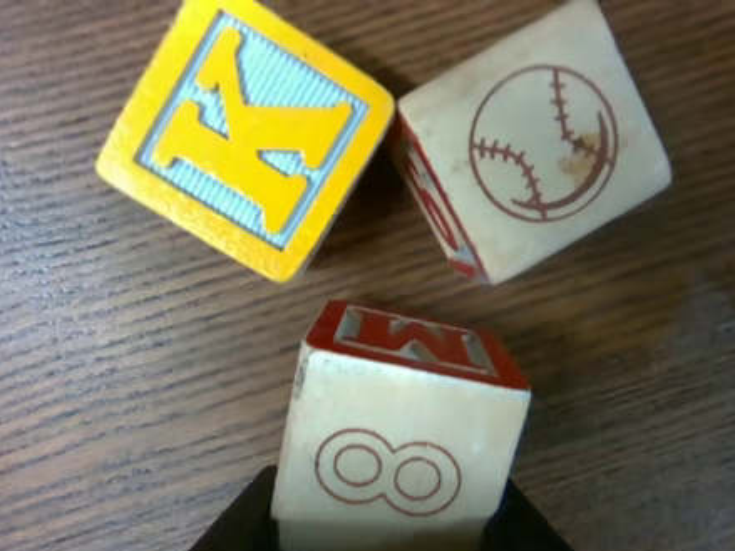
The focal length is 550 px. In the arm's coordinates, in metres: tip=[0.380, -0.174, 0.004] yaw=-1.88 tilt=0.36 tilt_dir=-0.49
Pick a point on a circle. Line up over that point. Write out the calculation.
Circle: pixel (528, 148)
Spot straight below the gripper: (382, 494)
Error right in the image ≈ 0.018 m
Error up in the image ≈ 0.056 m
Image right, in the arm's axes = (cos(yaw), sin(yaw)) = (cos(-1.88), sin(-1.88)) = (-0.304, -0.953)
Image up, in the arm's axes = (-sin(yaw), cos(yaw)) = (0.953, -0.304)
Move = error right · image right + error up · image up = 0.018 · (-0.304, -0.953) + 0.056 · (0.953, -0.304) = (0.048, -0.034) m
New position = tip + move = (0.380, -0.174) + (0.048, -0.034) = (0.428, -0.208) m
Distance to move = √(0.048² + (-0.034)²) = 0.059 m
Lined up to begin with (within 0.02 m)? 0.059 ≥ 0.02, so no
